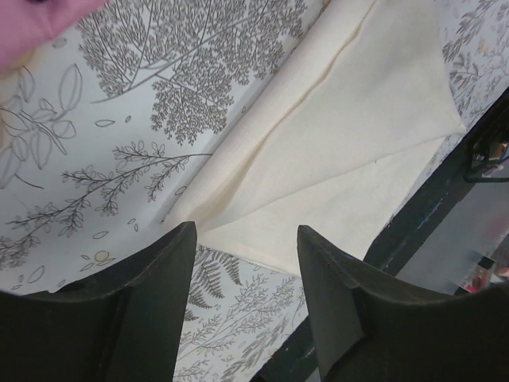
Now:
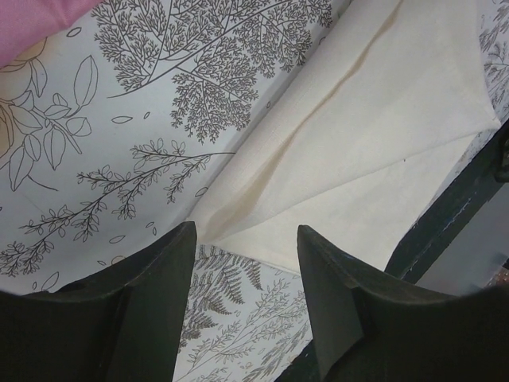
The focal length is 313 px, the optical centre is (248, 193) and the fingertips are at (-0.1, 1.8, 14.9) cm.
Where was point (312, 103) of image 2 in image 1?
[284, 108]
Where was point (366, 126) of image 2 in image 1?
[337, 130]
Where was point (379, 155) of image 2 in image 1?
[351, 157]
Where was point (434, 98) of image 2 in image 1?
[403, 104]
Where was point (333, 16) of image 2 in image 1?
[303, 28]
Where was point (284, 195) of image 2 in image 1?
[259, 194]
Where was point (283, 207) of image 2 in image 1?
[258, 205]
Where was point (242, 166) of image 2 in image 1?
[219, 167]
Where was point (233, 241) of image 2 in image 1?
[211, 238]
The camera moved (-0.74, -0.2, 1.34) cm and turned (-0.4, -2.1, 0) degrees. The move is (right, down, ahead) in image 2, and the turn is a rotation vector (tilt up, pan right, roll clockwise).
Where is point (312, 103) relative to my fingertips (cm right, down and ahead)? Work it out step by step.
Same point in image 1: (284, 108)
Lens distortion: small
Corrected for the turn = (284, 108) rotated by (0.4, 2.1, 0) degrees = (296, 105)
Shift in x = 296 - 312 = -16 px
Pixels from centre = 296 - 248 = 48 px
Depth = (focal length · move right - pixels from centre · move ahead) / shift = (313 · (-0.74) - 48 · 1.34) / (-16) = (-231.62 - 64.32) / (-16) = -295.94 / (-16) = 18.5 cm
Right of the camera = (x - centre x) · depth / focal length = (312 - 248) · 18.5 / 313 = 3.8 cm
Down from the camera = (y - centre y) · depth / focal length = (103 - 193) · 18.5 / 313 = -5.3 cm
From the fingertips = (right, down, depth) - fingertips = (3.8, -5.3, 18.5) - (-0.1, 1.8, 14.9) = (3.9, -7.1, 3.6) cm
Would closing now pinch that exact spot? no
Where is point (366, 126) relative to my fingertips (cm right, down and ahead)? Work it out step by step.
Same point in image 1: (337, 130)
Lens distortion: small
Corrected for the turn = (337, 130) rotated by (0.4, 2.1, 0) degrees = (350, 127)
Shift in x = 350 - 366 = -16 px
Pixels from centre = 350 - 248 = 102 px
Depth = (focal length · move right - pixels from centre · move ahead) / shift = (313 · (-0.74) - 102 · 1.34) / (-16) = (-231.62 - 136.68) / (-16) = -368.3 / (-16) = 23.0 cm
Right of the camera = (x - centre x) · depth / focal length = (366 - 248) · 23.0 / 313 = 8.7 cm
Down from the camera = (y - centre y) · depth / focal length = (126 - 193) · 23.0 / 313 = -4.9 cm
From the fingertips = (right, down, depth) - fingertips = (8.7, -4.9, 23.0) - (-0.1, 1.8, 14.9) = (8.8, -6.7, 8.1) cm
Would closing now pinch that exact spot? no
